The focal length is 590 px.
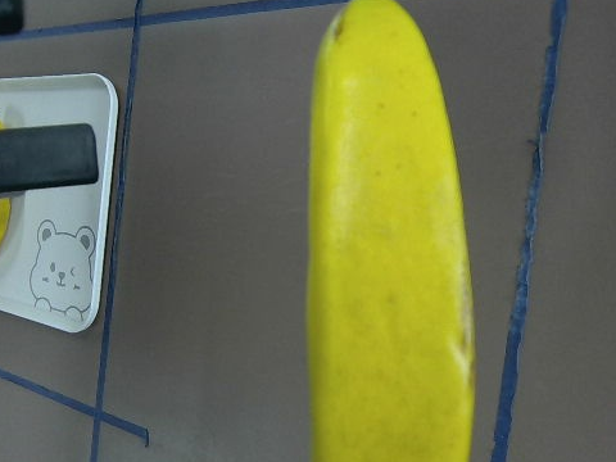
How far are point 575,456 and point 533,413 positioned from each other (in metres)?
0.034

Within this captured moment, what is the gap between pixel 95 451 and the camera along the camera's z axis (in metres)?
0.606

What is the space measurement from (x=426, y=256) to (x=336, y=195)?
19mm

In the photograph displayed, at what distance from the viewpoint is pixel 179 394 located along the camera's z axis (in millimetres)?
546

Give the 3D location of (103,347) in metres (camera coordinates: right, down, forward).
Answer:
(-0.208, 0.119, 0.606)

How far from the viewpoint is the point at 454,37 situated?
16.36 inches

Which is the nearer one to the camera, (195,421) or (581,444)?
(581,444)

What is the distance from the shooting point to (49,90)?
669mm

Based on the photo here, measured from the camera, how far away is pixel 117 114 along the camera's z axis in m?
0.602

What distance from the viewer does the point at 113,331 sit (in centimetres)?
59.9

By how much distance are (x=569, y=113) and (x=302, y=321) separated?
0.246 m

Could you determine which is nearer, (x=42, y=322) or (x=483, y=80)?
(x=483, y=80)

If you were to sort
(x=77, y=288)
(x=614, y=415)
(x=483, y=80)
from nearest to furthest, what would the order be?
(x=614, y=415), (x=483, y=80), (x=77, y=288)

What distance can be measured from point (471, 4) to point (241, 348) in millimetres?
323

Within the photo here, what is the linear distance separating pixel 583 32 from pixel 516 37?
41mm

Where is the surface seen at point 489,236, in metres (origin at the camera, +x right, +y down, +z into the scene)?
(0.122, 0.004, 0.395)

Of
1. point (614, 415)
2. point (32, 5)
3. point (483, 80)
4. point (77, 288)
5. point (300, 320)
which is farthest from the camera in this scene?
point (32, 5)

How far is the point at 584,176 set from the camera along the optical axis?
365 mm

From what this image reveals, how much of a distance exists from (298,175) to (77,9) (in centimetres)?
35.1

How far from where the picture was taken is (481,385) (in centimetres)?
39.3

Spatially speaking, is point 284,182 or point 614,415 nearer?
point 614,415

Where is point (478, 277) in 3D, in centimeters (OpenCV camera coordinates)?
(11.5, 3.2, 39.9)

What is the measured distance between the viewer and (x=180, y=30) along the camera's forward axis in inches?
22.22
